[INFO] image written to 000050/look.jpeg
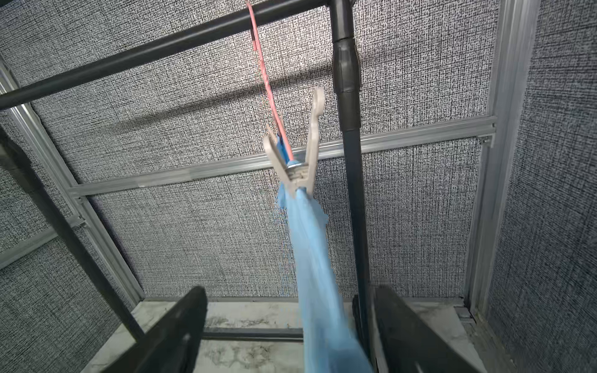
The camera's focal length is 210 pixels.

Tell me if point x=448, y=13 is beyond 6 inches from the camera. Yes.
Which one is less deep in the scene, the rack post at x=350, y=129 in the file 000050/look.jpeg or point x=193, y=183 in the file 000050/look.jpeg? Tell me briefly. The rack post at x=350, y=129 in the file 000050/look.jpeg is closer to the camera.
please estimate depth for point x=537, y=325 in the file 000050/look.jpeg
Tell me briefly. About 16.4 inches.
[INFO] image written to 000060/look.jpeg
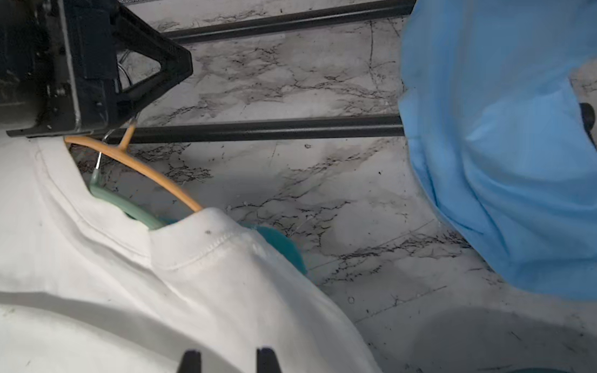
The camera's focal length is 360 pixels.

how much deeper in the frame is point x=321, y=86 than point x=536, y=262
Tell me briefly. I'd say 6.4 inches.
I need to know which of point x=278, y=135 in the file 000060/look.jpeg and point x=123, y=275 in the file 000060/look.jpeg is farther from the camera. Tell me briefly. Point x=278, y=135 in the file 000060/look.jpeg is further away.
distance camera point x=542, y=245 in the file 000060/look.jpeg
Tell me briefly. Depth: 11.4 inches.
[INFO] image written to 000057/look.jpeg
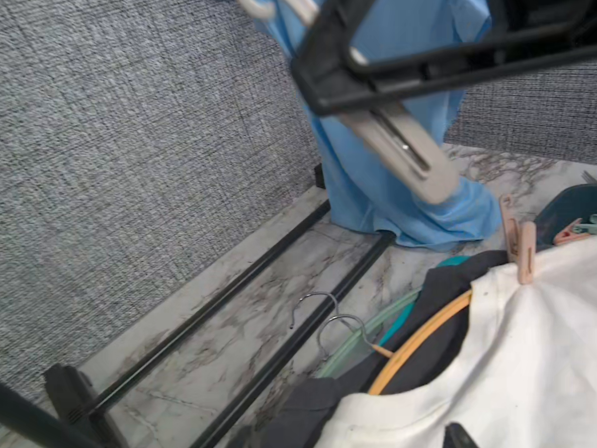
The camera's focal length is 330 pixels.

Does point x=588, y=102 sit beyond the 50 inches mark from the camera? No.
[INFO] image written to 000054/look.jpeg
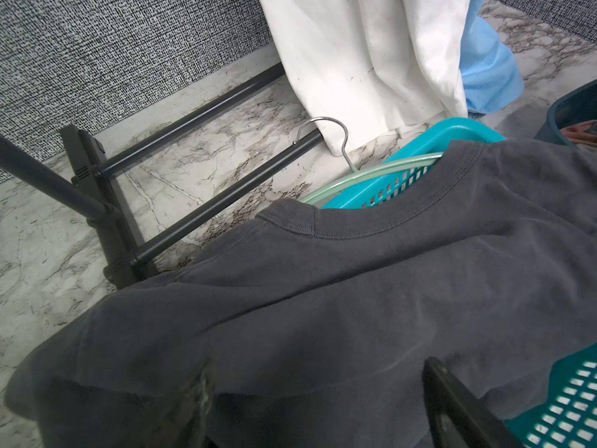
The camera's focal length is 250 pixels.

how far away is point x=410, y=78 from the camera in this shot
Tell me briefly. About 12.3 inches.
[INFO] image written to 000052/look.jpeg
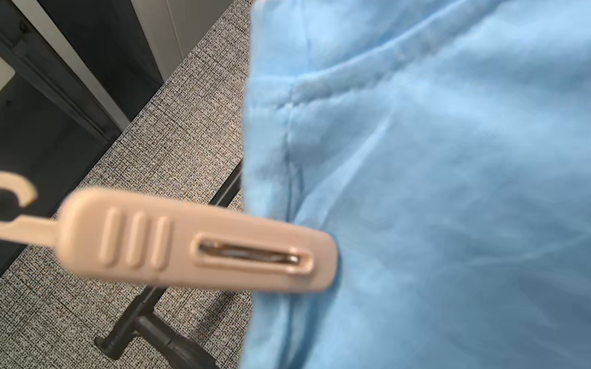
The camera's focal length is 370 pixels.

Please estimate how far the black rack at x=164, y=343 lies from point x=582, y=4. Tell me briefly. Close to 14.4 inches.
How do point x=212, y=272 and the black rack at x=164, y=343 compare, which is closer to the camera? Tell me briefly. point x=212, y=272
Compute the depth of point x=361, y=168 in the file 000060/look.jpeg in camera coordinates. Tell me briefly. It's 15.6 inches away.
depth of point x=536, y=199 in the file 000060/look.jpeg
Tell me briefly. Around 11.1 inches.
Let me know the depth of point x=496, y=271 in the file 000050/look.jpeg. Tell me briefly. 19.1 inches, roughly.
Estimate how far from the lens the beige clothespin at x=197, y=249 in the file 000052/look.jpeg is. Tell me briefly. The beige clothespin at x=197, y=249 in the file 000052/look.jpeg sits about 3.2 inches away.
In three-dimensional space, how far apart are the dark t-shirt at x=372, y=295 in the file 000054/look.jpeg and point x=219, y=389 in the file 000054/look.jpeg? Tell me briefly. Just about 4.0 inches.
